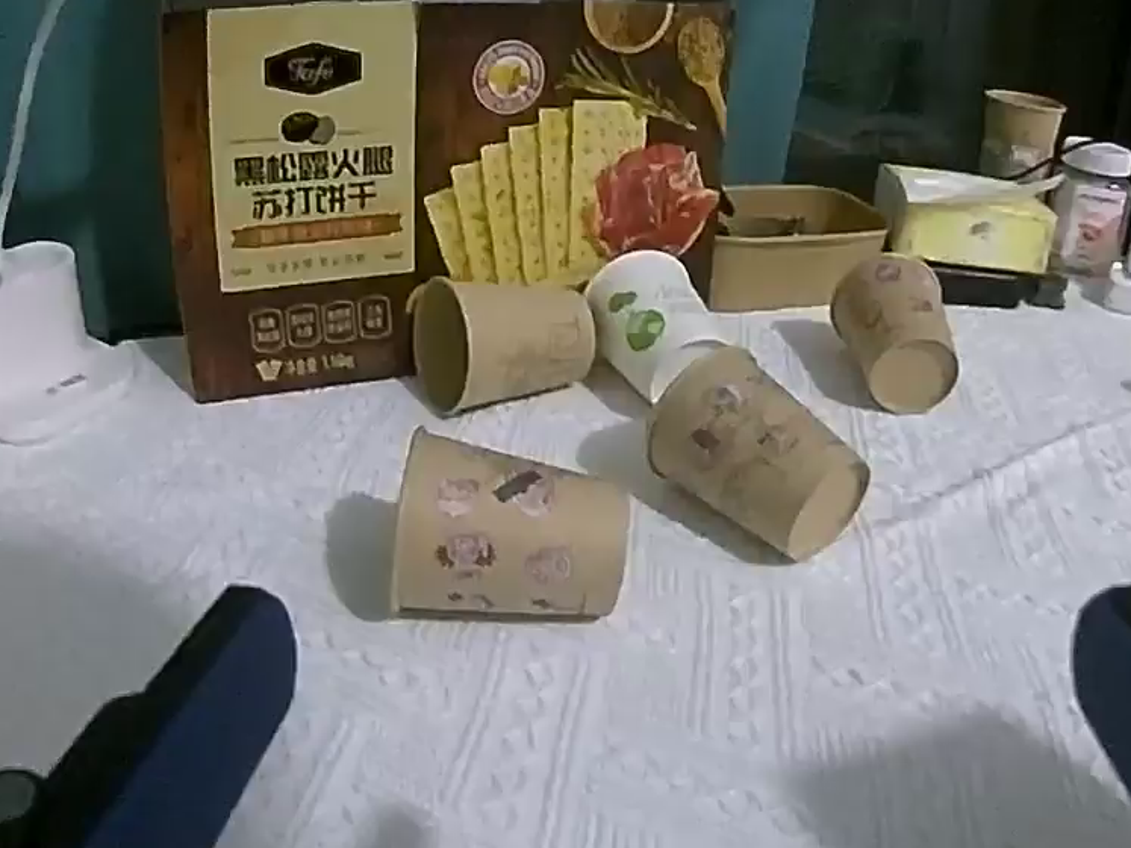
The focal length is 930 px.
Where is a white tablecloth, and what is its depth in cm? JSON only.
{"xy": [692, 807], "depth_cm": 27.7}
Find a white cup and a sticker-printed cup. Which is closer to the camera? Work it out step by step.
White cup: at (647, 323), depth ≈ 50.6 cm
Sticker-printed cup: at (510, 550), depth ≈ 32.4 cm
Comparison: 32.4 < 50.6
Answer: sticker-printed cup
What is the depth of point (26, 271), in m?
0.424
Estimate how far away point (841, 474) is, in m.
0.393
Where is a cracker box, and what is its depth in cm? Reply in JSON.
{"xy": [450, 156], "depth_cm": 48.9}
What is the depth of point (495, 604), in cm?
33.5
